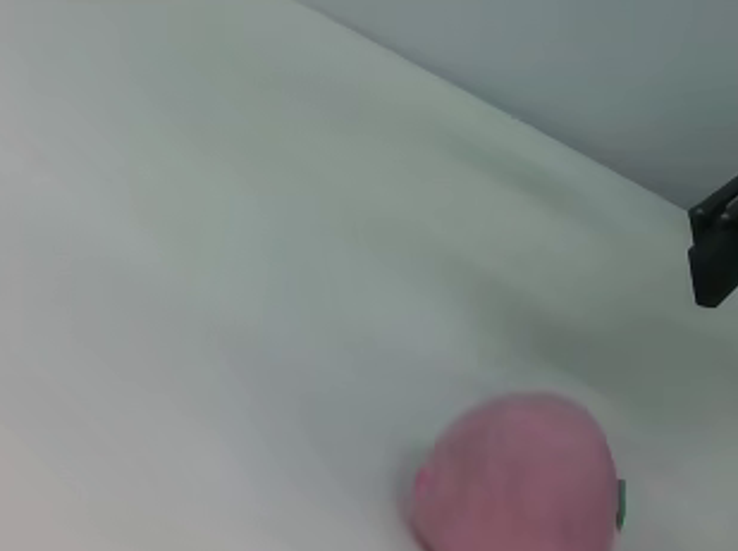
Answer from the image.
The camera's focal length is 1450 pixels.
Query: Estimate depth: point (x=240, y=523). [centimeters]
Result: 39.3
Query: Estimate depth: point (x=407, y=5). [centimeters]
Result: 86.6
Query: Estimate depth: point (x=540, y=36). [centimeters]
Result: 84.5
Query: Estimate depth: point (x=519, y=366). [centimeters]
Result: 55.1
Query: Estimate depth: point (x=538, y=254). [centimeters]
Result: 66.4
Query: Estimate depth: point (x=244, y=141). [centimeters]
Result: 63.8
